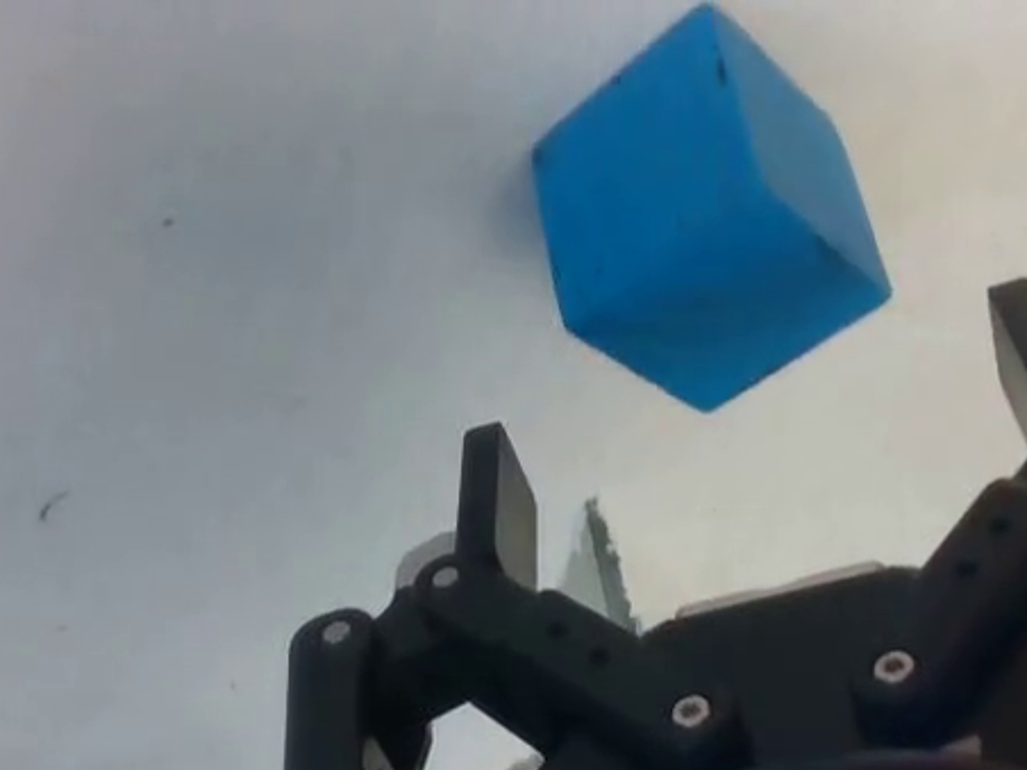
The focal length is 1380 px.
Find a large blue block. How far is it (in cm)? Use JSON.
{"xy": [712, 244], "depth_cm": 25.6}
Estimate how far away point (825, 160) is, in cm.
28.7
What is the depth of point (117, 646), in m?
0.46
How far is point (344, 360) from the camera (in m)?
0.35
